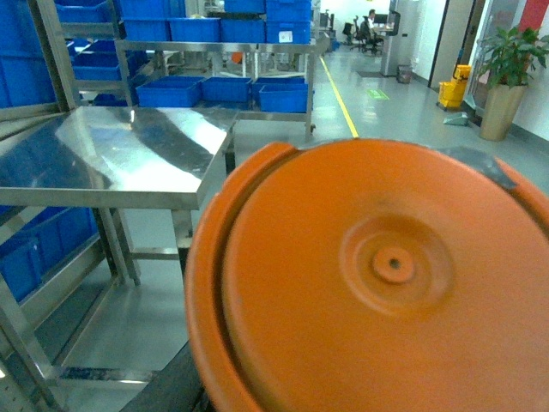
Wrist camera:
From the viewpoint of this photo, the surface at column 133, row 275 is 59.0 inches away.
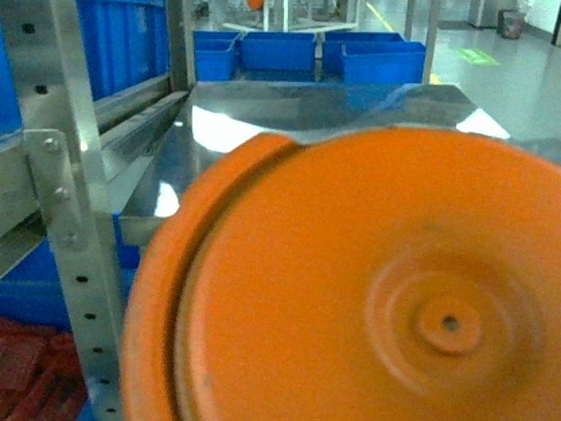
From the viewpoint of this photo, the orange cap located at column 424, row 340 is 3.0 inches away.
